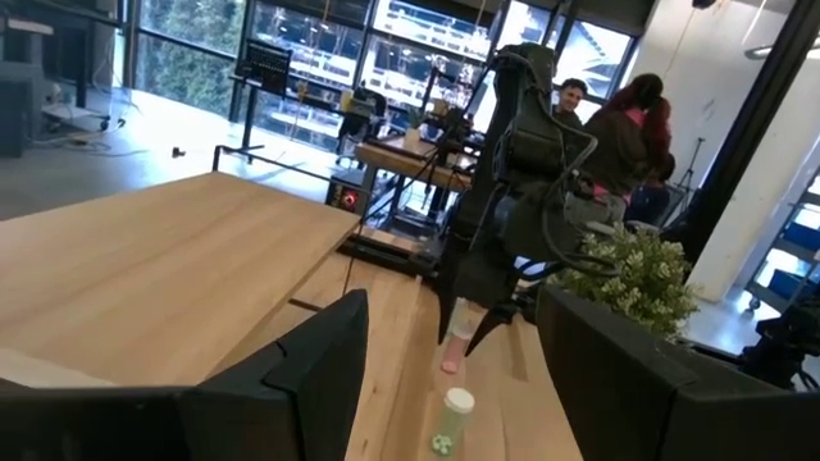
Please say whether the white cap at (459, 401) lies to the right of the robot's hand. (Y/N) Y
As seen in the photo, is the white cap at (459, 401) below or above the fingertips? below
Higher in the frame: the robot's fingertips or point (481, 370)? the robot's fingertips
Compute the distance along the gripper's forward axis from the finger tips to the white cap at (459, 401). 8 in
